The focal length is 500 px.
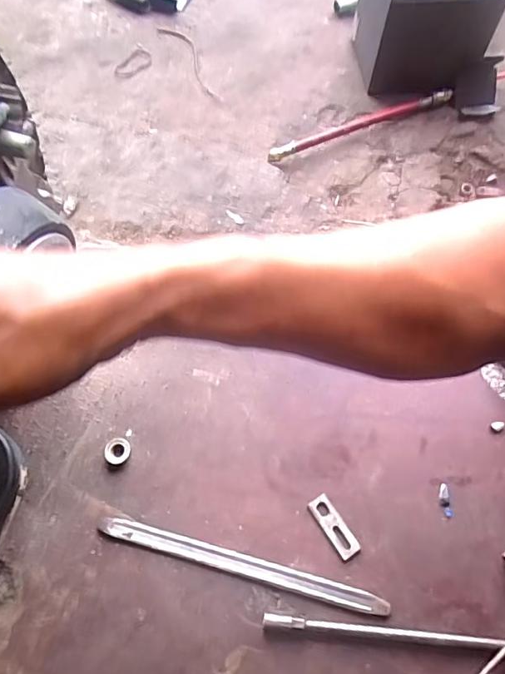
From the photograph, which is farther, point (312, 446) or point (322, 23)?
point (322, 23)

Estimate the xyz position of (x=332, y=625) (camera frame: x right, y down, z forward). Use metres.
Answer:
(0.075, 0.268, 0.457)

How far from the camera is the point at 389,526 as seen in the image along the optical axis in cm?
49.6

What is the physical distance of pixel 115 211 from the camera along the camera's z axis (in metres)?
0.660

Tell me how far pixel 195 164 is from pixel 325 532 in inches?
20.36

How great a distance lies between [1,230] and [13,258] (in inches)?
3.97

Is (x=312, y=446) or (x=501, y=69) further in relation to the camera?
(x=501, y=69)

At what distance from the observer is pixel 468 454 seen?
52.0cm

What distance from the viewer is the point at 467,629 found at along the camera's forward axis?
45.2cm

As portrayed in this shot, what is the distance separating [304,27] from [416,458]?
75.1 centimetres

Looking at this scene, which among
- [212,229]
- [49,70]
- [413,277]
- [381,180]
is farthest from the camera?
[49,70]

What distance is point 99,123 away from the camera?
77.8cm

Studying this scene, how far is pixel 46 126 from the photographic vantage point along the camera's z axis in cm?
74.7

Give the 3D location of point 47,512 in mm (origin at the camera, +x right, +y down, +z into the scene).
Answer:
(-210, 180, 512)

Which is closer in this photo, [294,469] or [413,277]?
[413,277]

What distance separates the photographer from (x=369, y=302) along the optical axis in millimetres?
221

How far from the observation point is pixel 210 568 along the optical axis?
48.7 cm

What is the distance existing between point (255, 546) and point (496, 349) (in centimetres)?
33.3

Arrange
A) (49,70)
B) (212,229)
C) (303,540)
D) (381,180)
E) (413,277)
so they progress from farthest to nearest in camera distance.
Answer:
(49,70) → (381,180) → (212,229) → (303,540) → (413,277)

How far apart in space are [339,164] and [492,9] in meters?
0.299

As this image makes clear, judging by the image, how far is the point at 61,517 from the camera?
509 millimetres

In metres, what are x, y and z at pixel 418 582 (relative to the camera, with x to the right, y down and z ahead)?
(0.161, 0.238, 0.473)

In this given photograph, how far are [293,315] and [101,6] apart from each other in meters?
0.921
